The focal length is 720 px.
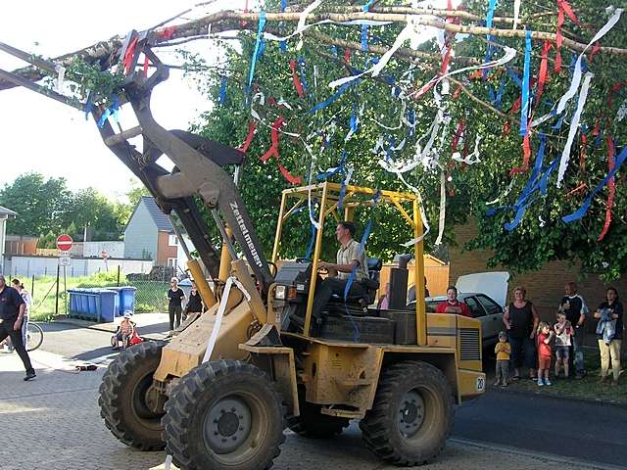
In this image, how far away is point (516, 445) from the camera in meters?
8.52

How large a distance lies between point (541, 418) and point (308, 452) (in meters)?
4.11

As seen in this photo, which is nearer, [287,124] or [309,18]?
[309,18]

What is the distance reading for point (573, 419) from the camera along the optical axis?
1018 cm

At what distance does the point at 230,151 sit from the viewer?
23.5ft

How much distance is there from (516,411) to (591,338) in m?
7.18

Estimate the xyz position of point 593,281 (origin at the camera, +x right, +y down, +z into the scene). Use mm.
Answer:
(6712, 1117, 17391)

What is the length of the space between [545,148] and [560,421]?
4.04 meters

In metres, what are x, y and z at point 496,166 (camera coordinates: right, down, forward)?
(2.23, -0.83, 8.84)

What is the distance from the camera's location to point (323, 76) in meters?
8.29

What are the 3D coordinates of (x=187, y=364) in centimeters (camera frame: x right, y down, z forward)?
(-118, 122, 680)

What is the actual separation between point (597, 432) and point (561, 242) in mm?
4280

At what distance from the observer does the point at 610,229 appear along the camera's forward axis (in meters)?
12.1

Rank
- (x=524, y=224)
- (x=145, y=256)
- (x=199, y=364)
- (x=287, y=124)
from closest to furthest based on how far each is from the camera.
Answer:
(x=199, y=364) → (x=287, y=124) → (x=524, y=224) → (x=145, y=256)

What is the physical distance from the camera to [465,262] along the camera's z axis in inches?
763

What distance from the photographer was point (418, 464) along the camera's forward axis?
7.29m

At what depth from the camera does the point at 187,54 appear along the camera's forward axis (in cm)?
759

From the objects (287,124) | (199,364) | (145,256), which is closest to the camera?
(199,364)

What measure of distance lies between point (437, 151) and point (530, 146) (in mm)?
1190

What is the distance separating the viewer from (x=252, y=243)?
704 centimetres

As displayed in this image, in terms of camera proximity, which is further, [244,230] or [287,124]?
[287,124]

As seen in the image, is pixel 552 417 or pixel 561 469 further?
pixel 552 417

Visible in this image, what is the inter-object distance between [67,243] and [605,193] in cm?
1760
